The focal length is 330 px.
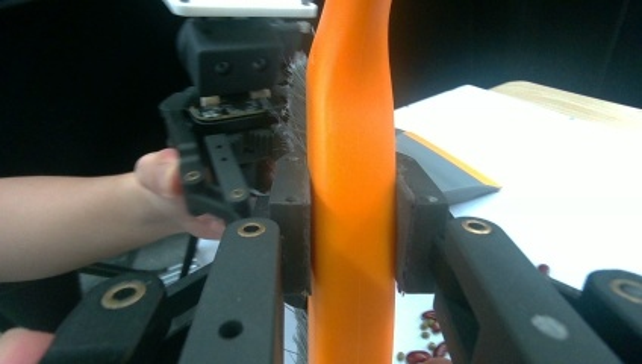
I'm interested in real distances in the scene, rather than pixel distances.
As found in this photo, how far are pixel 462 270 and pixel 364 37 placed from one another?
5.6cm

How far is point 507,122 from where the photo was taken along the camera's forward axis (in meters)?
0.447

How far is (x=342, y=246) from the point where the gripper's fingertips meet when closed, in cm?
3.2

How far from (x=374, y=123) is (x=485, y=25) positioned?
59.03 inches

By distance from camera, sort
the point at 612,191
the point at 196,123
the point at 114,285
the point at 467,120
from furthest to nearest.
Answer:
the point at 467,120 → the point at 612,191 → the point at 196,123 → the point at 114,285

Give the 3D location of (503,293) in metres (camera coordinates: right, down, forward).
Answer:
(0.030, 0.018, 0.053)

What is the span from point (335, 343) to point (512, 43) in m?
1.505

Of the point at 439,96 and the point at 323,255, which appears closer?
the point at 323,255

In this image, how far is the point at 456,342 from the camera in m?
0.067

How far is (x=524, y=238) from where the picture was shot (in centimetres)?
28.1

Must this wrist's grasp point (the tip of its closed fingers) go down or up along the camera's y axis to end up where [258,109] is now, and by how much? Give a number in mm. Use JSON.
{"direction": "up", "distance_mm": 46}

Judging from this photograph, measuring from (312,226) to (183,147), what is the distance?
0.338 feet

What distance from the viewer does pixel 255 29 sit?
0.172 metres

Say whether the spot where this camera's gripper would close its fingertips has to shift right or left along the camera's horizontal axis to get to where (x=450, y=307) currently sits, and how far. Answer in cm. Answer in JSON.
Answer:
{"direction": "right", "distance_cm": 1.9}

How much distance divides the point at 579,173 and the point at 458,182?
11.8cm

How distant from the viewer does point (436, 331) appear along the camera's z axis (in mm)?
231

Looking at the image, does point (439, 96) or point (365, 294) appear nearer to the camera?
point (365, 294)

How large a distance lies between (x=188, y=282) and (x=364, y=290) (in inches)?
1.64

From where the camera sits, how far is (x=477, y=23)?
4.291ft

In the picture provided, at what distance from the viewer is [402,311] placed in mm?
252

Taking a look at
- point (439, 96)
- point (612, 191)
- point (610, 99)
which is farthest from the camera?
point (610, 99)

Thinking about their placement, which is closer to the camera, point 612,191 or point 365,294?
point 365,294

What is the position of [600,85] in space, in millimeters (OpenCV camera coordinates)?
(980, -336, 1144)

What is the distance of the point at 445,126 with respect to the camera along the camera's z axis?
1.543 feet

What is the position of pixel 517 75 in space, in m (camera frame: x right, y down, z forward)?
(0.784, -0.425, 1.304)

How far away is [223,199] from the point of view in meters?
0.147

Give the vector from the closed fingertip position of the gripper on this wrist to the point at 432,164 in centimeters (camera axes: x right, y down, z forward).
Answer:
(12.4, -2.7, 28.0)
